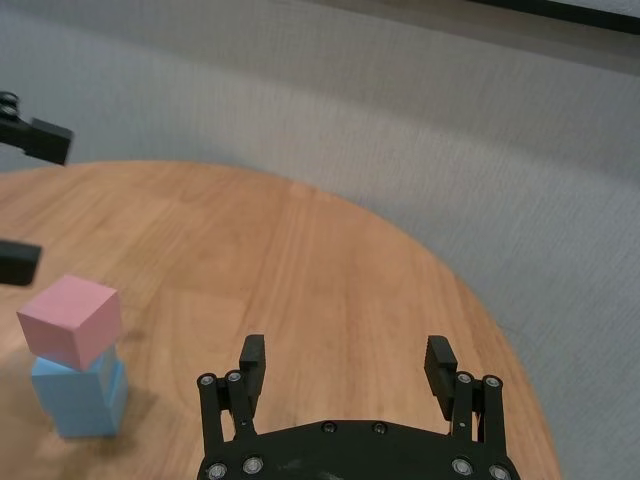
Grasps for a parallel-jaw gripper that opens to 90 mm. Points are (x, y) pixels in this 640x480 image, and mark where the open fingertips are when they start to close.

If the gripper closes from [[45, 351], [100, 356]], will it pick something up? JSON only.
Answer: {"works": false, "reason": "too_narrow"}

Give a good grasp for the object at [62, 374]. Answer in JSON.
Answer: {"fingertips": [[5, 371], [145, 325]]}

